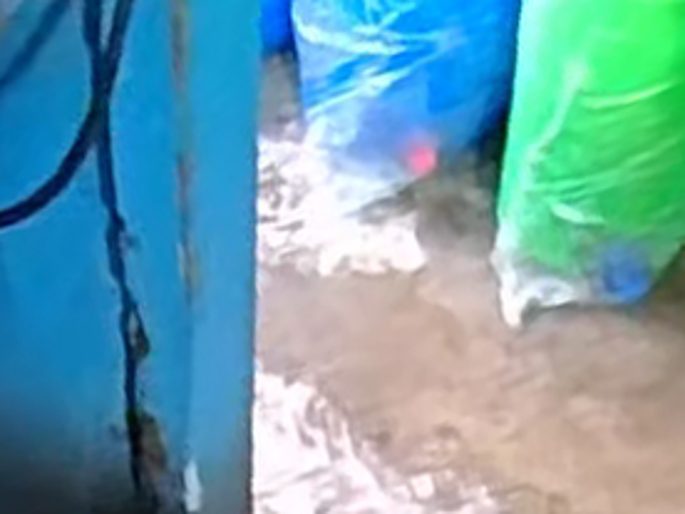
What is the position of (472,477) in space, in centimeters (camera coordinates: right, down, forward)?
(11.1, 18.8, 157.1)

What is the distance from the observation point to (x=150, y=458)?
1194mm

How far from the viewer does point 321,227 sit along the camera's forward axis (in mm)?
1731

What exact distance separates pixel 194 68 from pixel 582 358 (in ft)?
2.608

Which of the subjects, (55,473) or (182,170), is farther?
(55,473)

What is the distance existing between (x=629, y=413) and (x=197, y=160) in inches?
29.32

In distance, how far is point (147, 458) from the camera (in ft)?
3.932

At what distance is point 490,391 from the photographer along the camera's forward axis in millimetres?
1616

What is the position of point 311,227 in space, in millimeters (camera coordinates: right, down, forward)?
(-29, -28, 1733)

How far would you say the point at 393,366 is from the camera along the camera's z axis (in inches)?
64.85

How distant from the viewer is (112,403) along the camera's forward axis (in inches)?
46.35

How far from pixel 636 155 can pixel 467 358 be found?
24.6 centimetres

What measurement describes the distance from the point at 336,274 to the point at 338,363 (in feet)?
0.311

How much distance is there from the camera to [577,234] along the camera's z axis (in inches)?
63.50

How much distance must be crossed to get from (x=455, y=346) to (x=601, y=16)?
1.210ft

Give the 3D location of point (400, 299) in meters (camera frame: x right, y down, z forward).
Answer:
(0.054, 0.039, 1.694)

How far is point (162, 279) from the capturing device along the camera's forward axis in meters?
0.994

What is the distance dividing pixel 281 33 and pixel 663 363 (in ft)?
1.524

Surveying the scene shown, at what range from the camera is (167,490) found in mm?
1208
